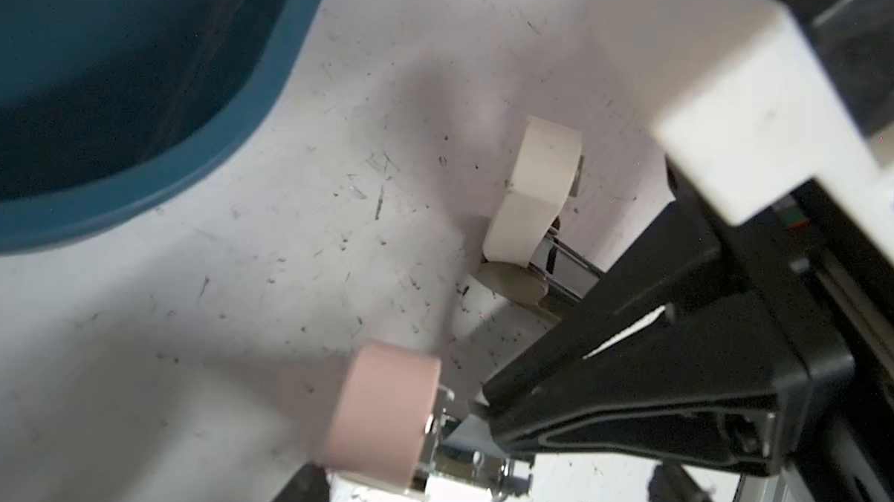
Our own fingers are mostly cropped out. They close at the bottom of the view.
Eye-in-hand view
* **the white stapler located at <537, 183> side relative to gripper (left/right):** right
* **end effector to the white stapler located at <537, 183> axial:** 5 cm
